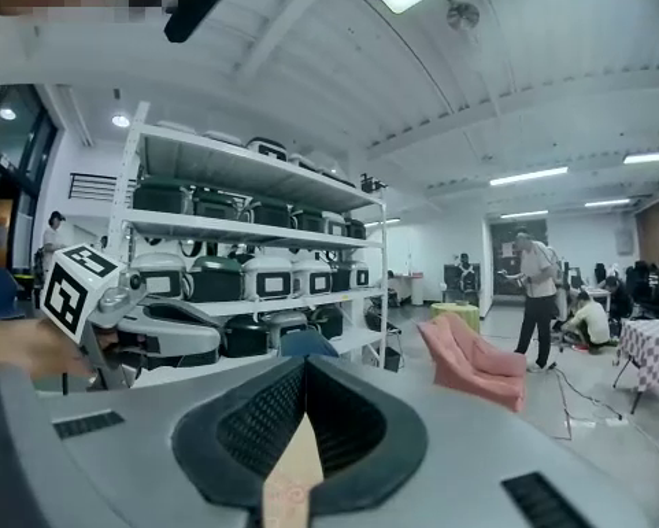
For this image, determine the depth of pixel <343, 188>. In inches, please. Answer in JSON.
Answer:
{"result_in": 61.5}
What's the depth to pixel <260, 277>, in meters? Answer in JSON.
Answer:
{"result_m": 1.133}
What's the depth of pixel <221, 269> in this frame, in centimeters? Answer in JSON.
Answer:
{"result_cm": 100.6}
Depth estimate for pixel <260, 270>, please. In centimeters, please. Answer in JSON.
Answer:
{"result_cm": 113.3}
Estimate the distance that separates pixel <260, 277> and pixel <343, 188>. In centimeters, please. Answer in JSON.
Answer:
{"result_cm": 94.3}
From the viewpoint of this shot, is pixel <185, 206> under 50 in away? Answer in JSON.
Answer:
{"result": true}
